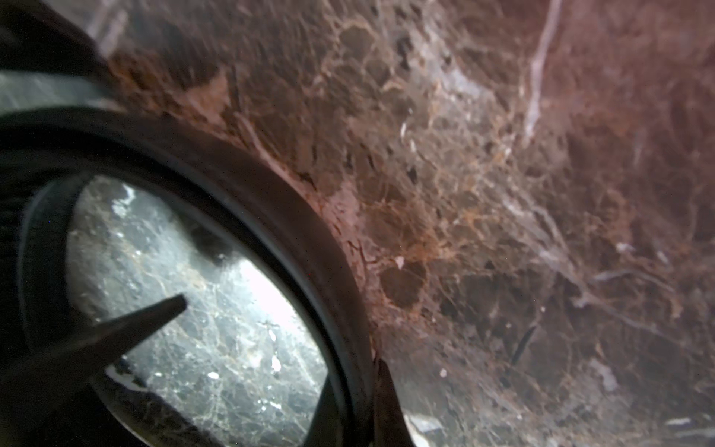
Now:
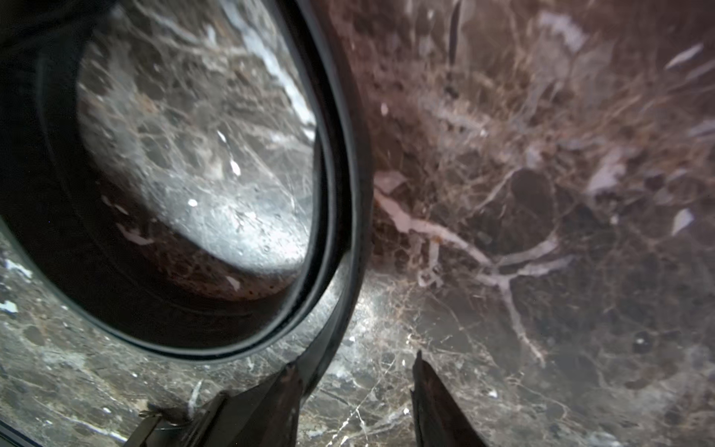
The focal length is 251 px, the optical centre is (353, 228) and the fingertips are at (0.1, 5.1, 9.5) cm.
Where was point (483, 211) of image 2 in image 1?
out of view
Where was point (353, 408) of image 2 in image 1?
out of view
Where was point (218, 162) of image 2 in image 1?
[258, 353]
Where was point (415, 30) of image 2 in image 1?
[492, 331]
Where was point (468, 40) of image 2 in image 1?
[531, 354]
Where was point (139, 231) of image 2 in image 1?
[134, 377]
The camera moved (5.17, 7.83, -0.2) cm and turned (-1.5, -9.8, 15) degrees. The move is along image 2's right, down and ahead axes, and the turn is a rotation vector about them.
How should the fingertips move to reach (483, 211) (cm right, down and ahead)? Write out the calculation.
Match in image 1: out of view, so can't triangulate
Depth: about 9.8 cm
Right of the camera = (x - centre x) * depth / focal length = (483 - 353) * 9.8 / 251 = 5.1 cm
Down from the camera = (y - centre y) * depth / focal length = (211 - 228) * 9.8 / 251 = -0.7 cm
From the fingertips = (right, down, depth) - fingertips = (5.1, -0.7, 9.8) - (0.1, 5.1, 9.5) = (5.0, -5.8, 0.3) cm
Would closing now pinch that exact spot? no
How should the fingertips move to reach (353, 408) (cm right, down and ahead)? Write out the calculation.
Match in image 1: out of view, so can't triangulate
Depth: about 14.2 cm
Right of the camera: about 0.0 cm
Down from the camera: about 9.5 cm
From the fingertips = (right, down, depth) - fingertips = (0.0, 9.5, 14.2) - (0.1, 5.1, 9.5) = (-0.1, 4.4, 4.7) cm
Would closing now pinch that exact spot? no
